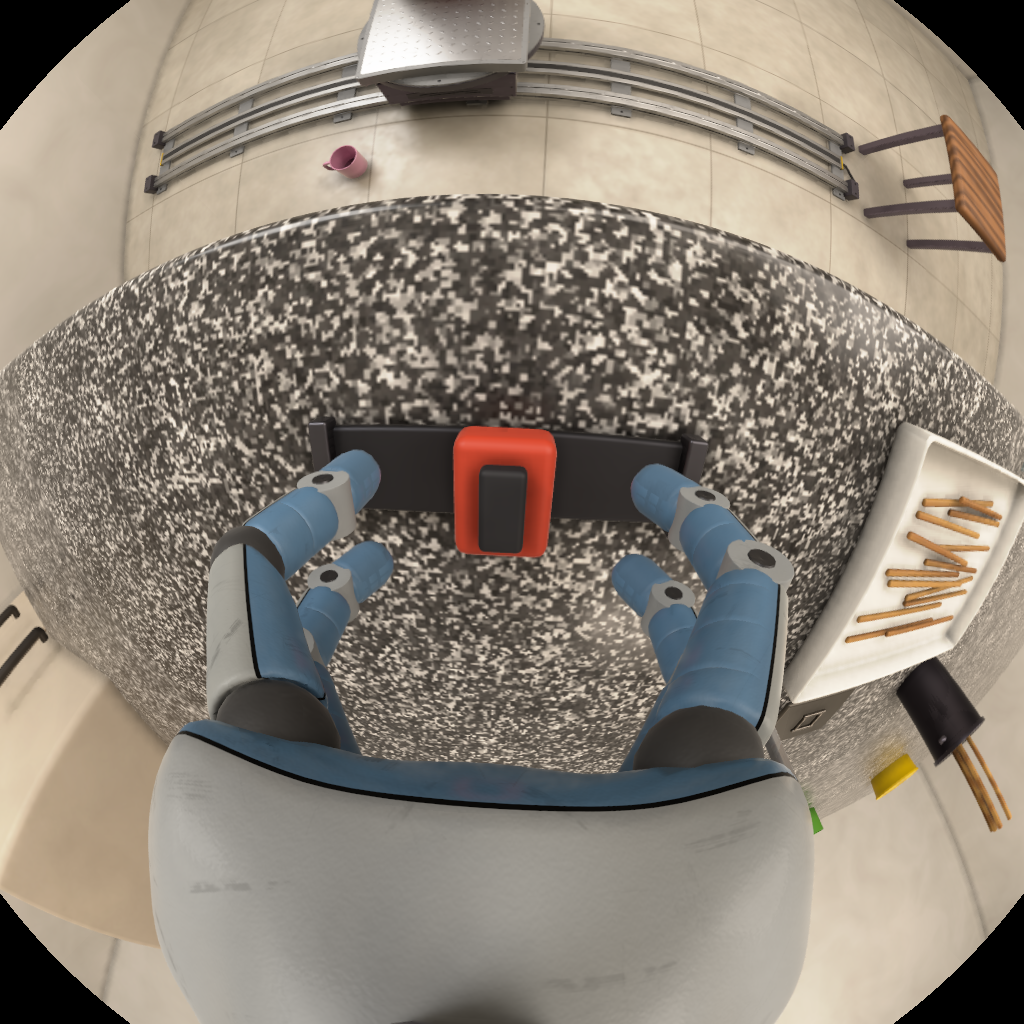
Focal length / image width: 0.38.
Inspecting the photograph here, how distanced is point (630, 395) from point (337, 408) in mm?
159

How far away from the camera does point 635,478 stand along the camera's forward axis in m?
0.125

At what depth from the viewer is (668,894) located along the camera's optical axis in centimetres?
1.8

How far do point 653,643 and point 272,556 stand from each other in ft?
0.365

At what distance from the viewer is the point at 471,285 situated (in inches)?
6.46

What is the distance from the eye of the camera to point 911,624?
0.275 meters

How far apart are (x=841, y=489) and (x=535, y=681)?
0.932 feet

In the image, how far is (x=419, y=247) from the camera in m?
0.154

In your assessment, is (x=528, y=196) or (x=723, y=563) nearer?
(x=723, y=563)

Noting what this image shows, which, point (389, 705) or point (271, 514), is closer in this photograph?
point (271, 514)

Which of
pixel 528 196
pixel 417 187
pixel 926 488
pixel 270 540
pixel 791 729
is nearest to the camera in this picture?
pixel 270 540

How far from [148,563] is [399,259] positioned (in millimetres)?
362

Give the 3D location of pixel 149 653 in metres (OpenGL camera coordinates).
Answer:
(-0.497, -0.194, -0.334)

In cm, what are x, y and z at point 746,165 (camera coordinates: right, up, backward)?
(72.6, 107.3, -68.1)

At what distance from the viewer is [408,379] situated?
0.187 meters

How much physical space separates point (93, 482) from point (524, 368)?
42.0cm

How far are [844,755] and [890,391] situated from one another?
0.818 meters

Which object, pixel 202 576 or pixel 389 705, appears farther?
pixel 389 705

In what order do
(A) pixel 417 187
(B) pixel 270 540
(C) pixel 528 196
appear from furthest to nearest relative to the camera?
(A) pixel 417 187 → (C) pixel 528 196 → (B) pixel 270 540

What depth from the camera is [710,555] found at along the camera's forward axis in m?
0.084

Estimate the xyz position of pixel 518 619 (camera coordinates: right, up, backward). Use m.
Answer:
(0.005, -0.075, -0.261)

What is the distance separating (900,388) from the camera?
0.552 feet

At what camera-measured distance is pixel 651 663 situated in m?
0.285
